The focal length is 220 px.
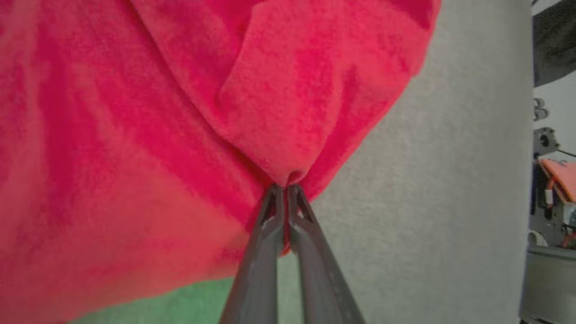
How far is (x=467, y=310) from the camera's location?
12.8cm

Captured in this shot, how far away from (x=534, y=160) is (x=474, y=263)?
0.094m

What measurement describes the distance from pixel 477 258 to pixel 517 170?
69 mm

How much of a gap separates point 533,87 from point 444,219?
5.31 inches

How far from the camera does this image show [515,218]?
0.469 ft

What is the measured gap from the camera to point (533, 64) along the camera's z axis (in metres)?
0.164

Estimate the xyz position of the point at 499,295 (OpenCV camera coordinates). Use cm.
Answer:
(13.8, 9.1, 13.6)

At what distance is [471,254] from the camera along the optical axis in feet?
0.432

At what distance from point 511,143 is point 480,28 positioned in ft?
0.280

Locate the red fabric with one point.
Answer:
(288, 112)

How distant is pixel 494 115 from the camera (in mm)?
147

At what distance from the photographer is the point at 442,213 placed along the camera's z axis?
0.129 m

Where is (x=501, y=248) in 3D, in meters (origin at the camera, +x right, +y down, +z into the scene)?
(0.140, 0.060, 0.138)

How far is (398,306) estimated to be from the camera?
117 mm

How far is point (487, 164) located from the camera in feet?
0.462
